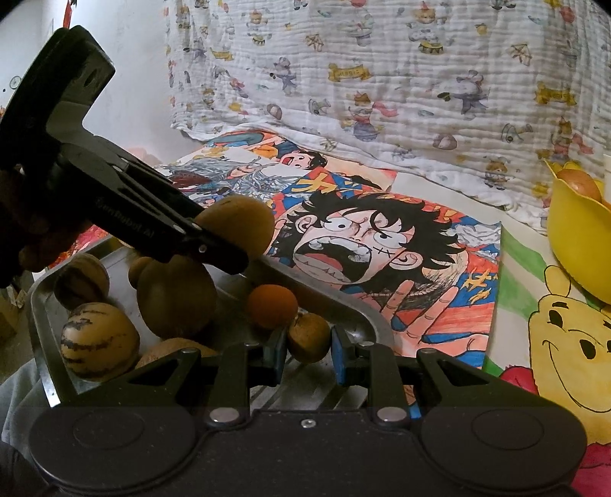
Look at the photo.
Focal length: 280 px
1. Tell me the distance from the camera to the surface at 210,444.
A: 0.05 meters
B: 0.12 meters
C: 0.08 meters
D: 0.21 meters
A
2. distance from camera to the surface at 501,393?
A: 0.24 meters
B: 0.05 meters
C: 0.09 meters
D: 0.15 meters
B
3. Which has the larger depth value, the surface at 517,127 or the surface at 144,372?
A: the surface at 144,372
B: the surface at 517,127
B
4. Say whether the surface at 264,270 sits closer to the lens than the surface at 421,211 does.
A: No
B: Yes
B
